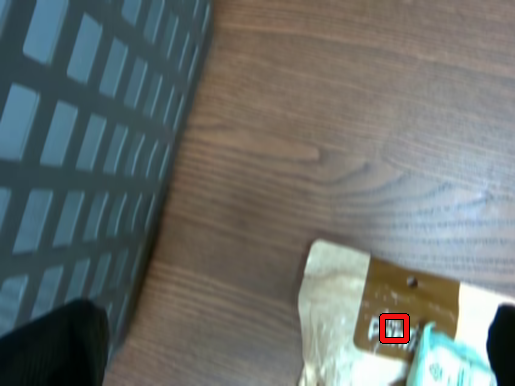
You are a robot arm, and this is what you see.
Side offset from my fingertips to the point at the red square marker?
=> 0.068 metres right, approximately.
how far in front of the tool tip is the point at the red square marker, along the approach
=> It's 0.123 metres.
